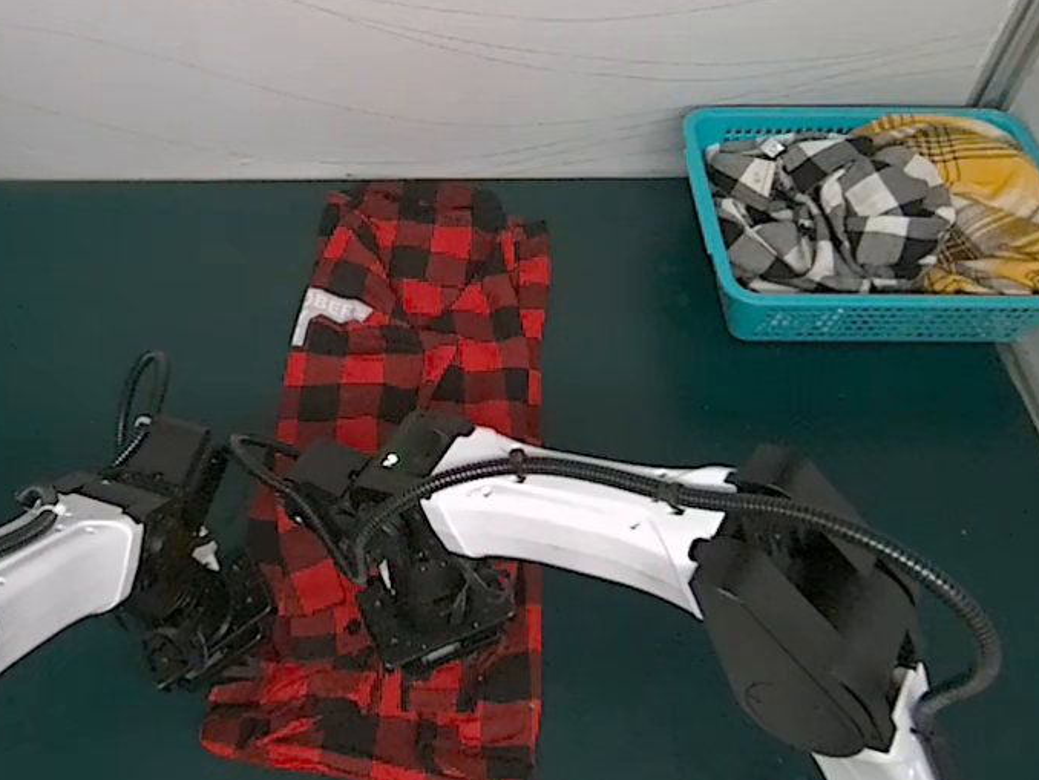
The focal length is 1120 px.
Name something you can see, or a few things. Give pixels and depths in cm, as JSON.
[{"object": "yellow plaid shirt", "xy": [1006, 232], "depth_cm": 105.2}]
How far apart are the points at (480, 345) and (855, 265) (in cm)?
37.0
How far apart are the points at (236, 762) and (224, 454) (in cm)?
24.2
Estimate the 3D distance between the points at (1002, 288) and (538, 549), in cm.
67.5
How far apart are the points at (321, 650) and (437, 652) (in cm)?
13.6
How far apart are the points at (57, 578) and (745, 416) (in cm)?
71.8
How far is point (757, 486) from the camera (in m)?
0.55
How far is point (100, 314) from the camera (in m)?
1.11
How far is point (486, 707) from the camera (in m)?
0.87
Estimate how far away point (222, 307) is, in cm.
111.0
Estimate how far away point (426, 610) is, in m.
0.77
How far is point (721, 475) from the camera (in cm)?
56.4
